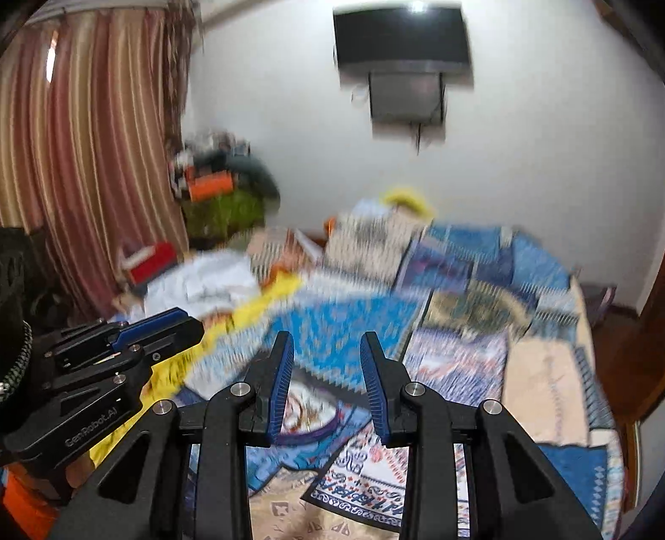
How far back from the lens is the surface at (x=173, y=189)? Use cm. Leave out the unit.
152.4
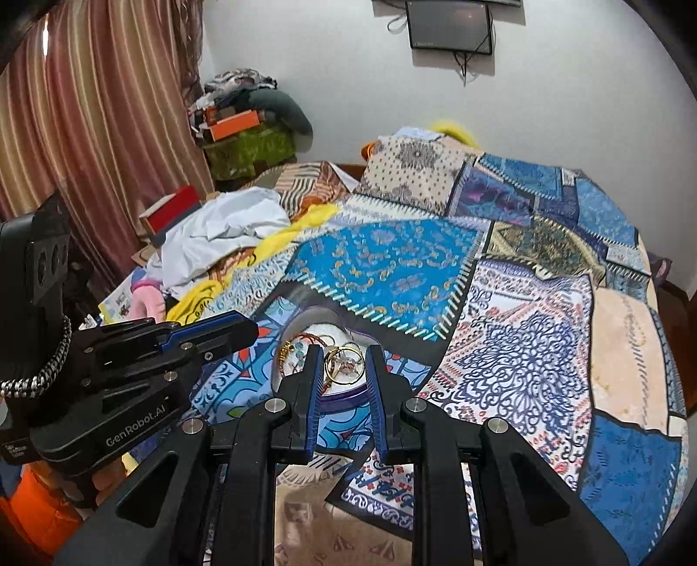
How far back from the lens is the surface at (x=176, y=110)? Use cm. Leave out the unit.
122.7
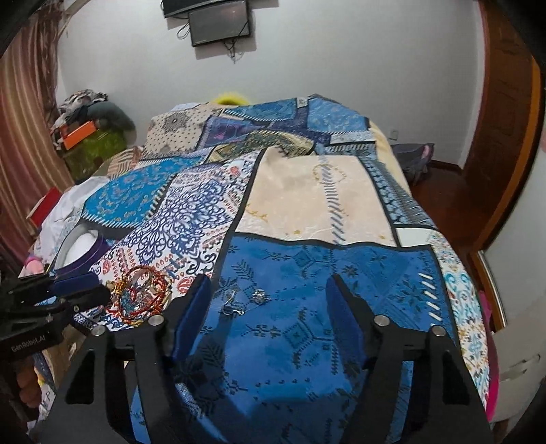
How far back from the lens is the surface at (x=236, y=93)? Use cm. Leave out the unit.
125.8
